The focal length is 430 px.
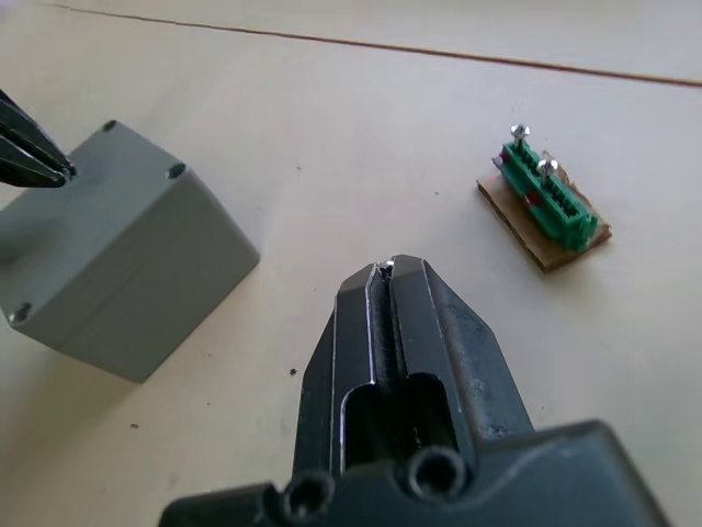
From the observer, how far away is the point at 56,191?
159 mm

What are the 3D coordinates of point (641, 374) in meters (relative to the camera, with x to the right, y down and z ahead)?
(0.084, 0.034, 0.124)

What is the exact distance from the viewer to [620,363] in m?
0.13

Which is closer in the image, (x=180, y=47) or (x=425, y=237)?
(x=425, y=237)

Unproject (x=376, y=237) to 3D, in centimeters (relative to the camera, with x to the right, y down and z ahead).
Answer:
(0.9, -0.9, 16.5)

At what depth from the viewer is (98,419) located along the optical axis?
0.16 meters

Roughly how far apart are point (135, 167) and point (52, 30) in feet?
1.29

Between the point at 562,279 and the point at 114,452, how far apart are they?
16.8cm

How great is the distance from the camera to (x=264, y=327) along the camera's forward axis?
0.546 ft

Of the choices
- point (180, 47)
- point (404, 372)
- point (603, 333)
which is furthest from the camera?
point (180, 47)

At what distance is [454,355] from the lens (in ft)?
0.21

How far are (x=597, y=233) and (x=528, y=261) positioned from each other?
24mm

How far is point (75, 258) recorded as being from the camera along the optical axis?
0.447 ft

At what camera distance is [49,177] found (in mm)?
150

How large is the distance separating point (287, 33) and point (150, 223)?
190mm

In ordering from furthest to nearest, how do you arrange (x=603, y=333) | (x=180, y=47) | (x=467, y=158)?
(x=180, y=47), (x=467, y=158), (x=603, y=333)

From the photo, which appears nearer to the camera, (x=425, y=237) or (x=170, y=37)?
(x=425, y=237)

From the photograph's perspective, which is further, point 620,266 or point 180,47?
point 180,47

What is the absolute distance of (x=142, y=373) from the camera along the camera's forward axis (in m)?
0.17

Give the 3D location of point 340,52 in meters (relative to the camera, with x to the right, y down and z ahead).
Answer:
(-0.006, -0.115, 0.237)

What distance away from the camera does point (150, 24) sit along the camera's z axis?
0.33 meters

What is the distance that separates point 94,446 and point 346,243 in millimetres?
119
